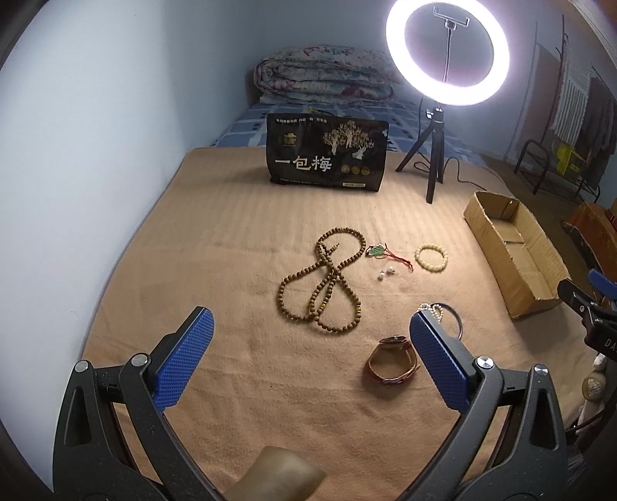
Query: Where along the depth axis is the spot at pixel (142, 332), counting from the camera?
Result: about 249 mm
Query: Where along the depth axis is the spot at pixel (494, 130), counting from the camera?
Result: about 1427 mm
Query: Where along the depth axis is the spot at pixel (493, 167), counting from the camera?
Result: about 1454 mm
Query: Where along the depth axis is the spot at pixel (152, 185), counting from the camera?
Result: about 437 mm
